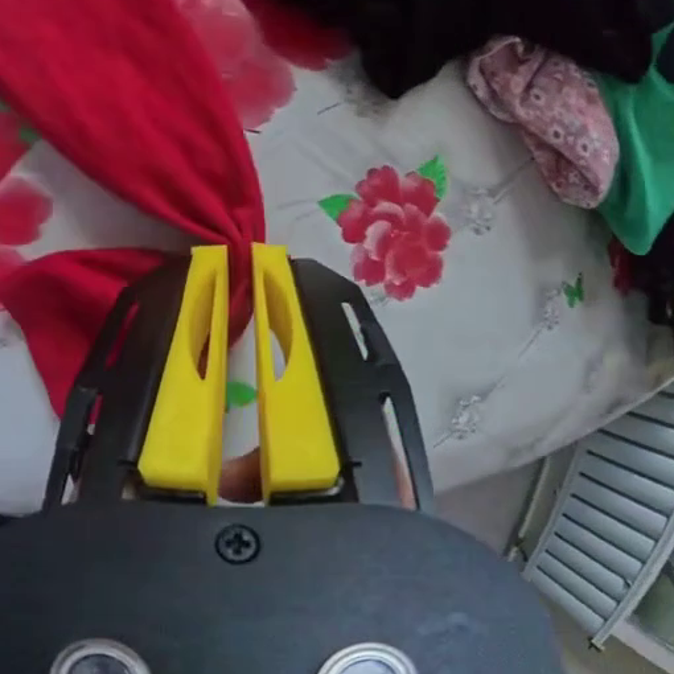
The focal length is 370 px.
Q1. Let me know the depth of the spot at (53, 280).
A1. 13.2 cm or so.

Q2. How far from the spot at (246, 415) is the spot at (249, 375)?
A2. My estimate is 2.1 cm.

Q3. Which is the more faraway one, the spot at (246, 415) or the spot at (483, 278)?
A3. That's the spot at (483, 278).

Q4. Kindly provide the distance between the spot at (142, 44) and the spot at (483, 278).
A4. About 25.0 cm, straight-line.

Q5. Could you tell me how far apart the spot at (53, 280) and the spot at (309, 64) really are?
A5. My estimate is 18.1 cm.

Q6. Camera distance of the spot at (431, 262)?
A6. 22.7 cm.

